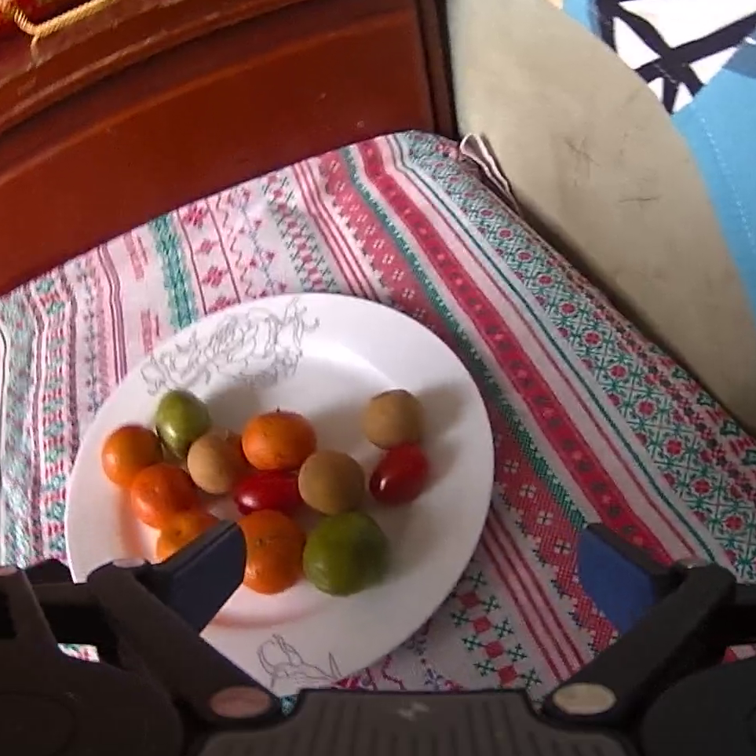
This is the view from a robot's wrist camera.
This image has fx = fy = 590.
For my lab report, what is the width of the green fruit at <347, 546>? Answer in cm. Best guess: 3.2 centimetres.
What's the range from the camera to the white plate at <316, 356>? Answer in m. 0.306 metres from the camera.
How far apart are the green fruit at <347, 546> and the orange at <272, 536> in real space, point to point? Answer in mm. Just about 32 millimetres.
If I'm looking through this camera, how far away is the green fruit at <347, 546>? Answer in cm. 21.2 centimetres or so.
